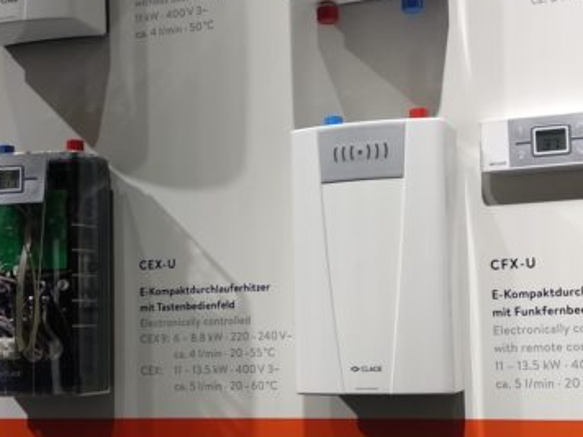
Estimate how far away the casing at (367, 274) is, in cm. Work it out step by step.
Endpoints: (373, 121), (380, 395)
Actual size ≈ 30.8 cm
Size in pixels = √((380 - 373)² + (395 - 121)²) = 274 px
Focal length ≈ 980 px
Distance from the camera = focal length · actual size / size in pixels = 980 · 30.8 / 274 = 110.2 cm
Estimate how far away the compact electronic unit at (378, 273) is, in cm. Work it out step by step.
Endpoints: (373, 121), (381, 395)
Actual size ≈ 30.9 cm
Size in pixels = √((381 - 373)² + (395 - 121)²) = 274 px
Distance from the camera = focal length · actual size / size in pixels = 980 · 30.9 / 274 = 110.5 cm
